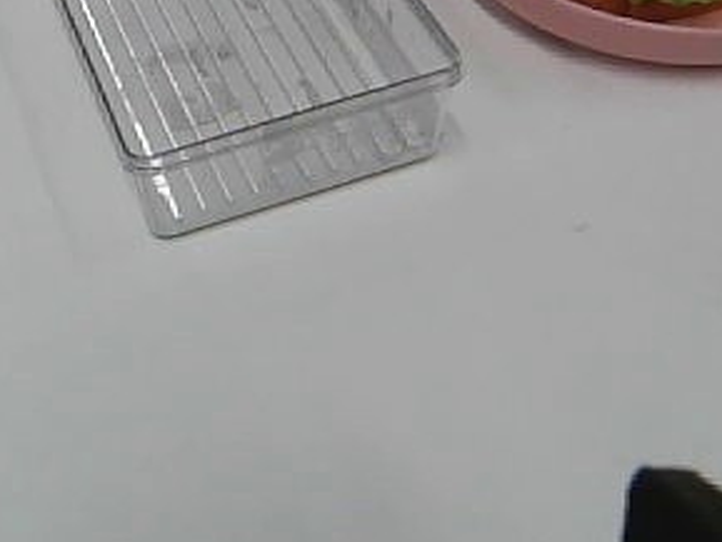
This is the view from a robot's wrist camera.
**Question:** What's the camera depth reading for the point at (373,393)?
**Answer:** 42.7 centimetres.

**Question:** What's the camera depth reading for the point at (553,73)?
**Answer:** 53.1 centimetres.

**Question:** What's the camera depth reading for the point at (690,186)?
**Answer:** 49.1 centimetres.

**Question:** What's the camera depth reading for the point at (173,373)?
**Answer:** 43.0 centimetres.

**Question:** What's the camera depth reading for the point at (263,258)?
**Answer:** 46.4 centimetres.

